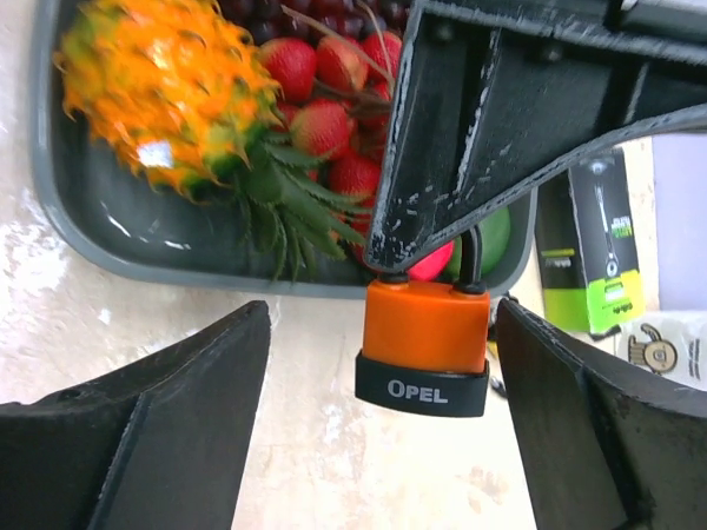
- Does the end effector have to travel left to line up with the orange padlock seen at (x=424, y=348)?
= no
